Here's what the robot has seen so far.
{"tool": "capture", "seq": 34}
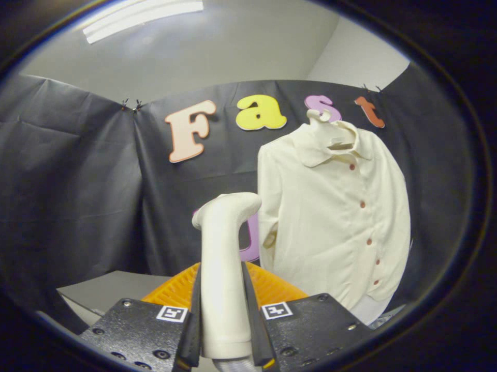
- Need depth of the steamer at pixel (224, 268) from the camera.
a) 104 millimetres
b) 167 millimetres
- a)
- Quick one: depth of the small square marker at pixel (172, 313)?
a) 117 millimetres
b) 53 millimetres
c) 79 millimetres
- b)
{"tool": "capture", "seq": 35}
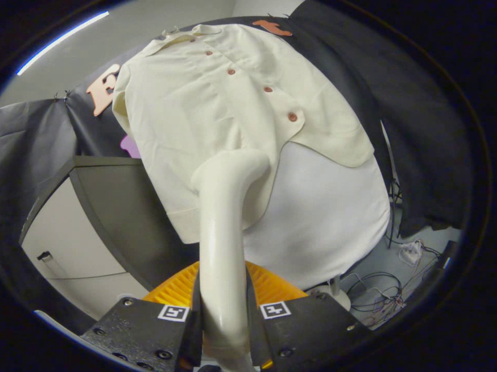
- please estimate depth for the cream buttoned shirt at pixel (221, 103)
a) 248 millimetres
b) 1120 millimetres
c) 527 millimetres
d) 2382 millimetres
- a)
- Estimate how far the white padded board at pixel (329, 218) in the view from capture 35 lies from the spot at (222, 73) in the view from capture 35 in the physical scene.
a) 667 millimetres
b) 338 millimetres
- b)
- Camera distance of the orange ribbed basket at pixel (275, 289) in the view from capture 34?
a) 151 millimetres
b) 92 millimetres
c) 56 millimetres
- b)
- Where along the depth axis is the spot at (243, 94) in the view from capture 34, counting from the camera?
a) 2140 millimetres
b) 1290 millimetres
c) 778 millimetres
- c)
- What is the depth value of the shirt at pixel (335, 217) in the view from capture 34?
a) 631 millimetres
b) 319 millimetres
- b)
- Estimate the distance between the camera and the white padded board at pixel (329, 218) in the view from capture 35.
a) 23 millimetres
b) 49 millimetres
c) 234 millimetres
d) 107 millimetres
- c)
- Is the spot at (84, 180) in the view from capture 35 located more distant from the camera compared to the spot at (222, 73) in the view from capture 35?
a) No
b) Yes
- a)
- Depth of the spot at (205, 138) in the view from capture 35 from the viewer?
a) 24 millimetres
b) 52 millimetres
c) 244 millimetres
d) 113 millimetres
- c)
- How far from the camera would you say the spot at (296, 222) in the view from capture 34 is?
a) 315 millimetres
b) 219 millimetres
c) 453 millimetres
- a)
